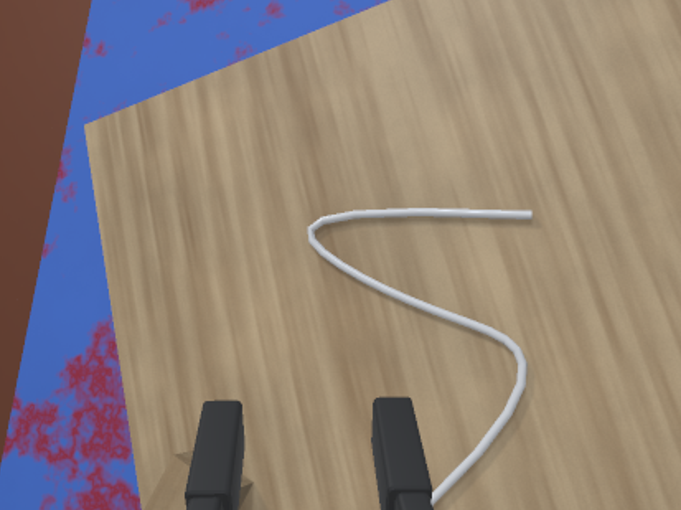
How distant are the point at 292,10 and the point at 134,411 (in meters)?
0.209

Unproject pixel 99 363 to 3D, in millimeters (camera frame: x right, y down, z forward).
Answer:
(-117, 53, 301)

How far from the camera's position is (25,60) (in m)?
1.150

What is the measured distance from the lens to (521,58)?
0.274 meters

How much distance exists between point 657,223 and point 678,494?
10.0cm

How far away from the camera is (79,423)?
0.976ft

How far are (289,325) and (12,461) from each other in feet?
0.519

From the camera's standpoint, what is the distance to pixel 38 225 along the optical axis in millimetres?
1069

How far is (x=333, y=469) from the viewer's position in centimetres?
26.1

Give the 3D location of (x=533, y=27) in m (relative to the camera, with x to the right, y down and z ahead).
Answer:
(0.084, -0.099, 0.275)

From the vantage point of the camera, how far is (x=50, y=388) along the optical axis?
30.5 centimetres

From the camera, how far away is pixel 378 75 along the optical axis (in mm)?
291

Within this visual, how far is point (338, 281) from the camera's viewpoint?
0.276 metres

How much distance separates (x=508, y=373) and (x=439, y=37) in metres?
0.152

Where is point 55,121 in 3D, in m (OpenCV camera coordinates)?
(-0.510, -0.239, 1.103)

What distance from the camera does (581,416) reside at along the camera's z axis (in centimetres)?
24.1
